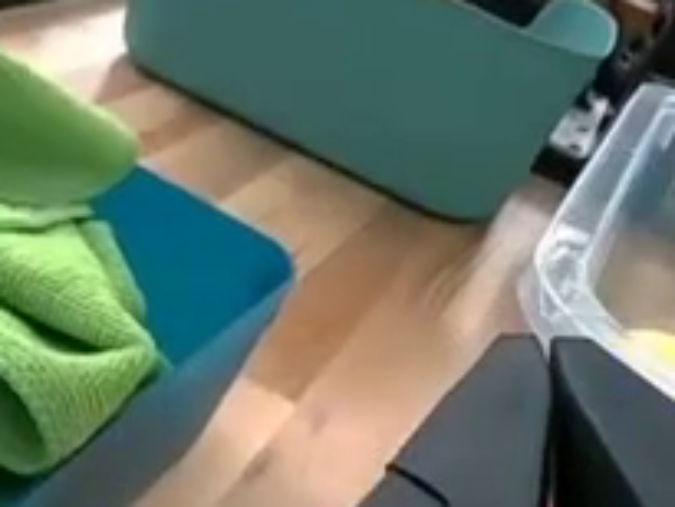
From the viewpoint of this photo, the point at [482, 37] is fifty-three centimetres away.
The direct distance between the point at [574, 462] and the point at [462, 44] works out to forty-seven centimetres.
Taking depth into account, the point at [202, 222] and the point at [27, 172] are six centimetres apart.
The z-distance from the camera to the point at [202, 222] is thirty-six centimetres.
